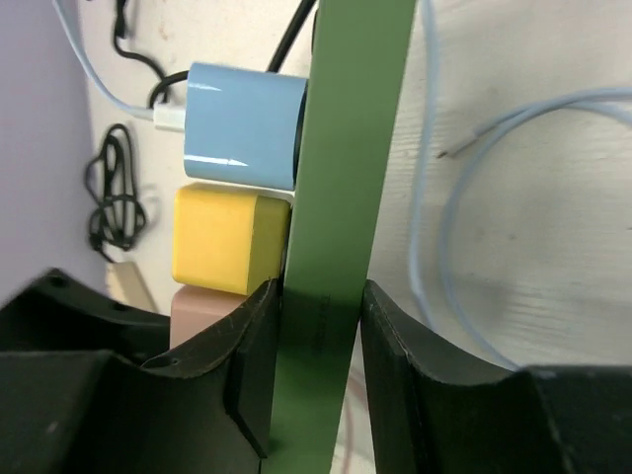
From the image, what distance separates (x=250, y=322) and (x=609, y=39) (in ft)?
0.534

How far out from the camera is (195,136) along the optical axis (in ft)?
0.468

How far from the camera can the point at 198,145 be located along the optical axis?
0.143 meters

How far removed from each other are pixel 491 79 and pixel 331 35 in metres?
0.095

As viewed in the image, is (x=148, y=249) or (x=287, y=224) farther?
(x=148, y=249)

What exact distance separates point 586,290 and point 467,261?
2.03 inches

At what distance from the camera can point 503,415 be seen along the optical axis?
0.128 feet

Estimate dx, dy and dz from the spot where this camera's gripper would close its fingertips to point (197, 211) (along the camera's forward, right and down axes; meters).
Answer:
(0.000, -0.047, -0.030)

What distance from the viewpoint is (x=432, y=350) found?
0.082 m

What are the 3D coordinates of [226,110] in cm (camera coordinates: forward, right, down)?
(13.9, -3.5, -4.8)

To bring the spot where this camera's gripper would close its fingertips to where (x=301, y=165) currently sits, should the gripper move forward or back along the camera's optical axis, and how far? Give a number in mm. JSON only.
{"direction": "back", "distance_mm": 24}

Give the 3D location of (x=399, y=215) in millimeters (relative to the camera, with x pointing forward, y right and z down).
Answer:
(218, 42, -15)

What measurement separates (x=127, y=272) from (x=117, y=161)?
15.6 centimetres

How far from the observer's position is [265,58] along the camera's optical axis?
0.941 feet

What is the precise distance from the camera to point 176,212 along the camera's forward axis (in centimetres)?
15.1

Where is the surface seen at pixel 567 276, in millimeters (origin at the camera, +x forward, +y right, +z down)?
(161, 102, 14)

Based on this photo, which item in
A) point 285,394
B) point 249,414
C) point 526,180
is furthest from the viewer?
point 526,180

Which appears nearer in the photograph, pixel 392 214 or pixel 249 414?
pixel 249 414

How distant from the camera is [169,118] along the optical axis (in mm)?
155

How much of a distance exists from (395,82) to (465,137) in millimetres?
83

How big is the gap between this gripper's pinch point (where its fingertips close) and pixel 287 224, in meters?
0.028

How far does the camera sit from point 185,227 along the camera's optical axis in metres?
0.151

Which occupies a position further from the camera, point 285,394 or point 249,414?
point 285,394

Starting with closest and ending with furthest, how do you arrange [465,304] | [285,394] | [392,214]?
[285,394]
[465,304]
[392,214]

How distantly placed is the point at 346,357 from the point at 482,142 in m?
0.117

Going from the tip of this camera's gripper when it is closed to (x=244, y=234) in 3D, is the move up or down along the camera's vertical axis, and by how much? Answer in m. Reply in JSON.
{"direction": "up", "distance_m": 0.021}

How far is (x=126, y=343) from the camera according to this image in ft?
0.653
